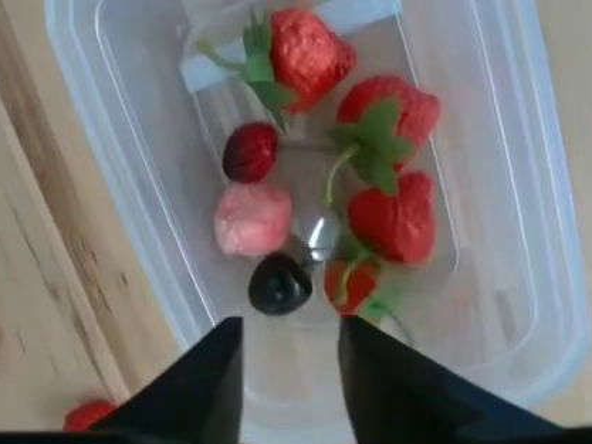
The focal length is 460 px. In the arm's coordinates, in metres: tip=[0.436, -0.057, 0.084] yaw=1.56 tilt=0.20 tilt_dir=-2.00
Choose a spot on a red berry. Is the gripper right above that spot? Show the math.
Red berry: at (249, 158)
Going straight down, the gripper lands at: (316, 250)
Gap right in the image ~ -0.025 m
Gap up in the image ~ 0.036 m
Image right, in the arm's axes = (cos(yaw), sin(yaw)) = (cos(1.56), sin(1.56)) = (0.011, 1.000)
Image up, in the arm's axes = (-sin(yaw), cos(yaw)) = (-1.000, 0.011)
Move = gap right * image right + gap up * image up = -0.025 * (0.011, 1.000) + 0.036 * (-1.000, 0.011) = (-0.036, -0.025) m
New position = tip + move = (0.436, -0.057) + (-0.036, -0.025) = (0.400, -0.082) m
Distance to move = sqrt((-0.036)**2 + (-0.025)**2) = 0.044 m
Lined up (within 0.02 m)? 0.044 >= 0.02, so no
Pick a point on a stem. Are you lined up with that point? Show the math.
Stem: at (352, 149)
Going straight down, the gripper lands at: (316, 250)
Gap right in the image ~ 0.012 m
Gap up in the image ~ 0.040 m
Image right, in the arm's axes = (cos(yaw), sin(yaw)) = (cos(1.56), sin(1.56)) = (0.011, 1.000)
Image up, in the arm's axes = (-sin(yaw), cos(yaw)) = (-1.000, 0.011)
Move = gap right * image right + gap up * image up = 0.012 * (0.011, 1.000) + 0.040 * (-1.000, 0.011) = (-0.040, 0.012) m
New position = tip + move = (0.436, -0.057) + (-0.040, 0.012) = (0.396, -0.045) m
Distance to move = sqrt((-0.040)**2 + 0.012**2) = 0.042 m
Lined up (within 0.02 m)? 0.042 >= 0.02, so no
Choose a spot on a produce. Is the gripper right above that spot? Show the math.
Produce: at (251, 220)
Going straight down, the gripper lands at: (316, 250)
Gap right in the image ~ -0.023 m
Gap up in the image ~ 0.014 m
Image right, in the arm's axes = (cos(yaw), sin(yaw)) = (cos(1.56), sin(1.56)) = (0.011, 1.000)
Image up, in the arm's axes = (-sin(yaw), cos(yaw)) = (-1.000, 0.011)
Move = gap right * image right + gap up * image up = -0.023 * (0.011, 1.000) + 0.014 * (-1.000, 0.011) = (-0.014, -0.023) m
New position = tip + move = (0.436, -0.057) + (-0.014, -0.023) = (0.422, -0.080) m
Distance to move = sqrt((-0.014)**2 + (-0.023)**2) = 0.027 m
Lined up (within 0.02 m)? 0.027 >= 0.02, so no
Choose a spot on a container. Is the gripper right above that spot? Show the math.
Container: at (494, 312)
Going straight down, the gripper lands at: (316, 250)
Gap right in the image ~ 0.074 m
Gap up in the image ~ -0.026 m
Image right, in the arm's axes = (cos(yaw), sin(yaw)) = (cos(1.56), sin(1.56)) = (0.011, 1.000)
Image up, in the arm's axes = (-sin(yaw), cos(yaw)) = (-1.000, 0.011)
Move = gap right * image right + gap up * image up = 0.074 * (0.011, 1.000) + (-0.026) * (-1.000, 0.011) = (0.027, 0.074) m
New position = tip + move = (0.436, -0.057) + (0.027, 0.074) = (0.463, 0.017) m
Distance to move = sqrt(0.027**2 + 0.074**2) = 0.079 m
Lined up (within 0.02 m)? 0.079 >= 0.02, so no
